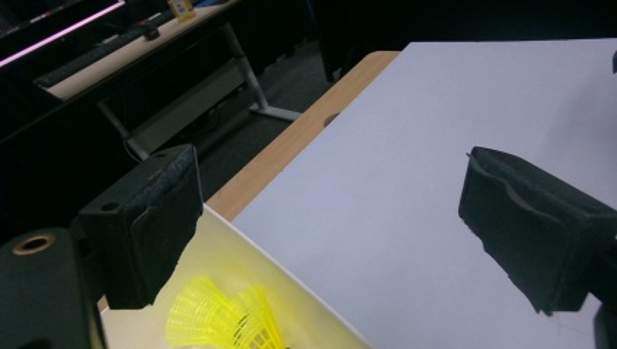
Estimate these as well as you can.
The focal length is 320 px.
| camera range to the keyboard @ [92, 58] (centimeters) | 118.8 |
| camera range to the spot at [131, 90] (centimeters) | 149.1 |
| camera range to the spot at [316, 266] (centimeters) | 33.3 |
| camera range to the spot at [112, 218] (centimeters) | 6.3 |
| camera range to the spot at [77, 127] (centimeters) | 131.3 |
